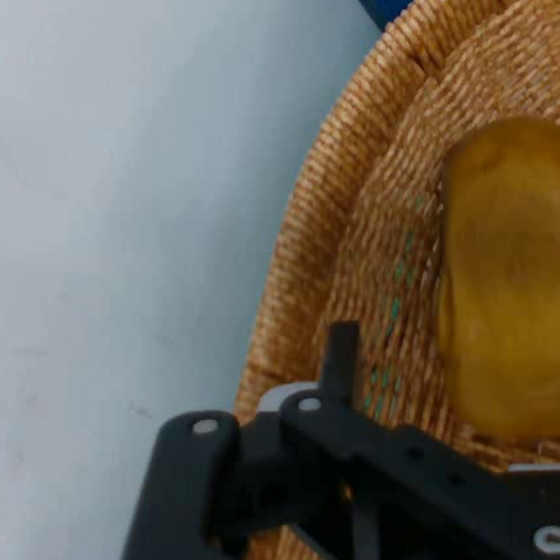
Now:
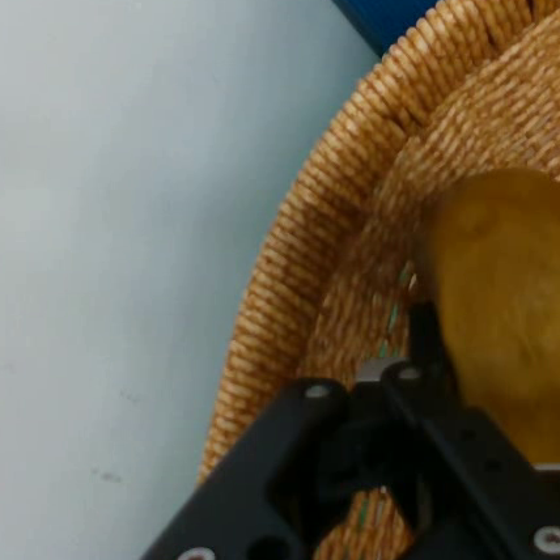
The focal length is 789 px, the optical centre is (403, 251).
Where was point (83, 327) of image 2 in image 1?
[127, 272]
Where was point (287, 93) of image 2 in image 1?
[312, 77]
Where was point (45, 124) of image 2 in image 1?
[102, 87]
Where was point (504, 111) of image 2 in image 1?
[507, 62]
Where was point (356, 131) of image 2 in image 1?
[385, 65]
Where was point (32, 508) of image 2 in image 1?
[76, 431]
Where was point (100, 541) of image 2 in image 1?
[133, 469]
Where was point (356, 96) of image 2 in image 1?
[385, 35]
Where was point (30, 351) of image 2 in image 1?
[82, 288]
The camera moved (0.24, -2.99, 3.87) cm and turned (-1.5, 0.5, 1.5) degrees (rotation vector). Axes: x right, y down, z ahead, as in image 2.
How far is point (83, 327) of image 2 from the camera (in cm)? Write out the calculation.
Match in image 1: (127, 272)
Lens distortion: small
Corrected for the turn = (127, 272) rotated by (1.5, -0.5, -1.5) degrees = (120, 259)
Disparity in y = 259 - 327 = -68 px
Pixels from centre = 259 - 251 = 8 px
Depth = (focal length × move down - pixels from centre × move ahead) / disparity = (789 × (-2.99) - 8 × 3.87) / (-68) = (-2359.11 - 30.96) / (-68) = -2390.07 / (-68) = 35.1 cm
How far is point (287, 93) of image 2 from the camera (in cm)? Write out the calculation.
Match in image 1: (312, 77)
Lens distortion: small
Corrected for the turn = (312, 77) rotated by (1.5, -0.5, -1.5) degrees = (300, 58)
Disparity in y = 58 - 93 = -35 px
Pixels from centre = 58 - 251 = -193 px
Depth = (focal length × move down - pixels from centre × move ahead) / disparity = (789 × (-2.99) - (-193) × 3.87) / (-35) = (-2359.11 - (-746.91)) / (-35) = -1612.2 / (-35) = 46.1 cm
